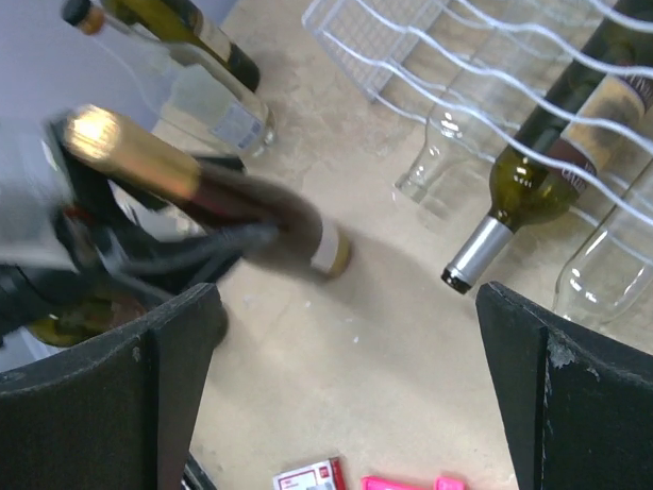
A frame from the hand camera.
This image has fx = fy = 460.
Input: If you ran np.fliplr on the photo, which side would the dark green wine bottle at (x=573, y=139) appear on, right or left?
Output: left
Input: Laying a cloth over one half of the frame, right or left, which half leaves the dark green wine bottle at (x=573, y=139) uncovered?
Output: left
